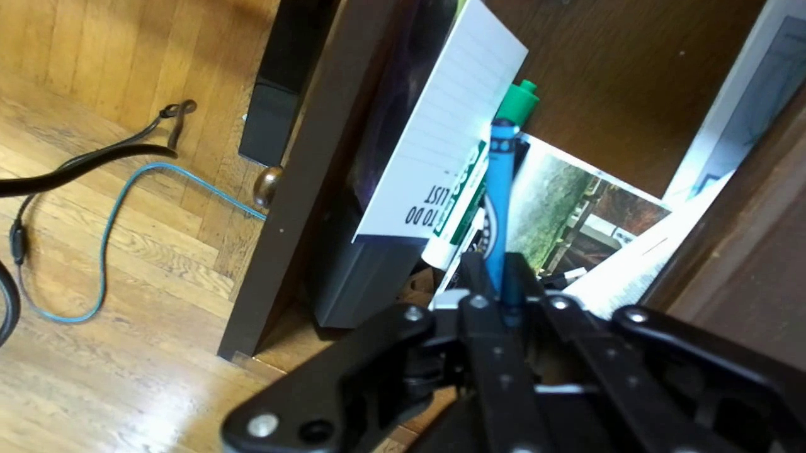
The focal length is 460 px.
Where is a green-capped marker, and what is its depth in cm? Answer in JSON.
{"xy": [519, 104], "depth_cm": 25.6}
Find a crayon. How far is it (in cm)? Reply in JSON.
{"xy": [500, 189], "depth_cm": 15.3}
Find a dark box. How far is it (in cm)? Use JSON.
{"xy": [371, 282], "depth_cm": 28.8}
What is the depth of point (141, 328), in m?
1.059
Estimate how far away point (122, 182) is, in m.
0.936
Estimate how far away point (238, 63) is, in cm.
82.4
